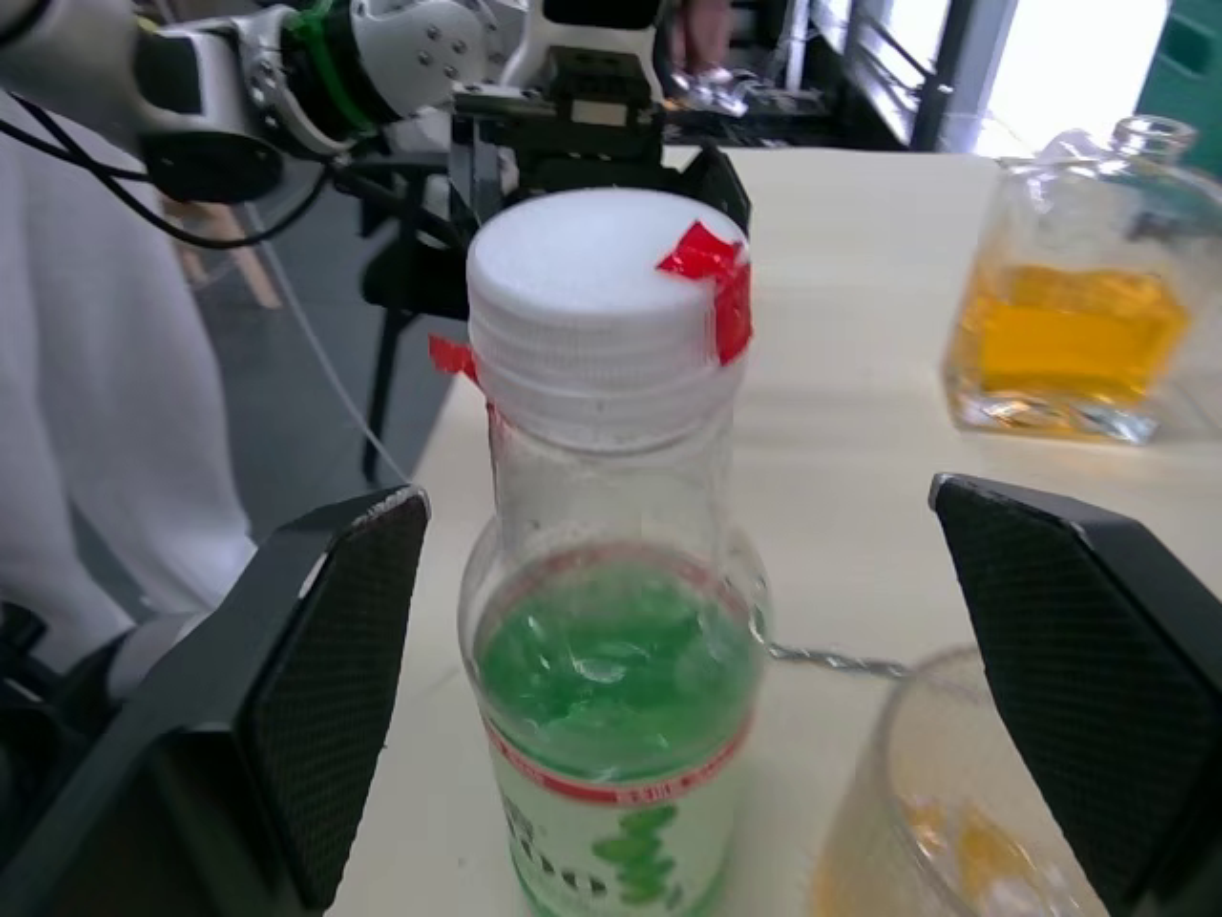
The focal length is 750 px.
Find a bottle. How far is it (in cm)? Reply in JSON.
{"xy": [1096, 272], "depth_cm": 31.9}
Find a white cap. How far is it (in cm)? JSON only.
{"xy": [592, 342], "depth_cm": 8.9}
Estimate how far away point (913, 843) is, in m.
0.131
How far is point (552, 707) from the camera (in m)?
0.132
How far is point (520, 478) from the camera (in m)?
0.116
